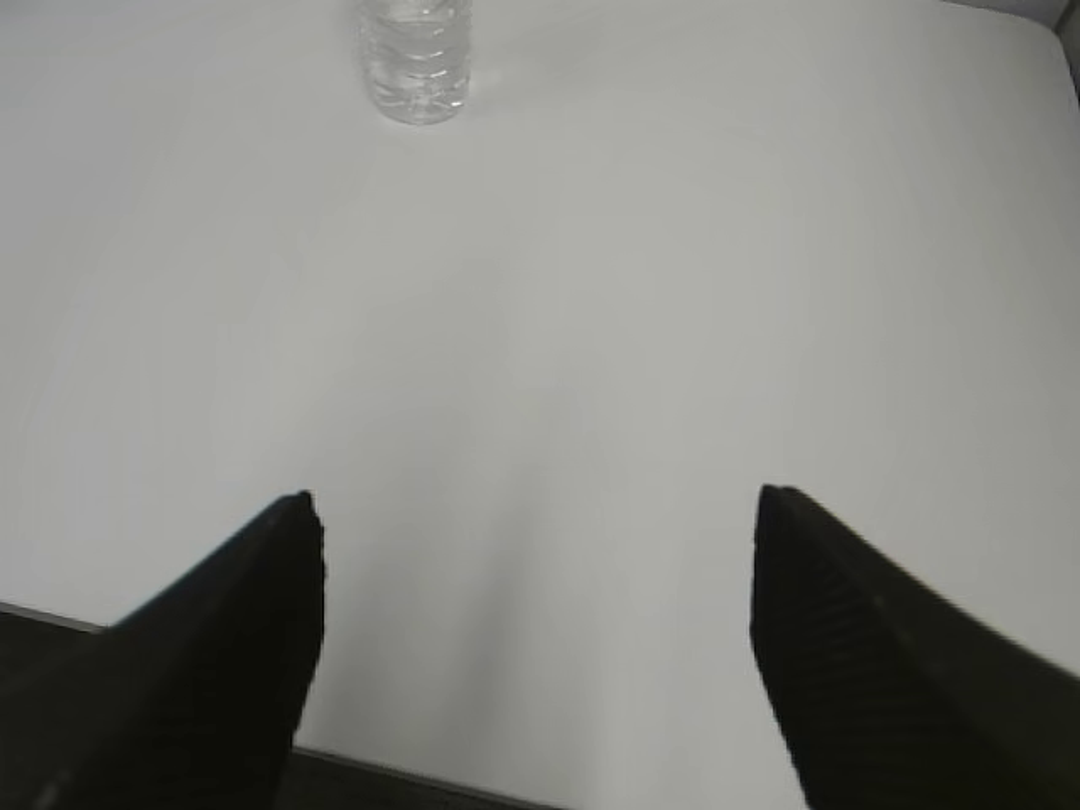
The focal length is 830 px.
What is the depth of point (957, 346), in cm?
43.9
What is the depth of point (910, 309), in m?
0.450
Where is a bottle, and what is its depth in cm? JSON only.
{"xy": [414, 41], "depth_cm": 44.7}
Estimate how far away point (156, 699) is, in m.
0.073
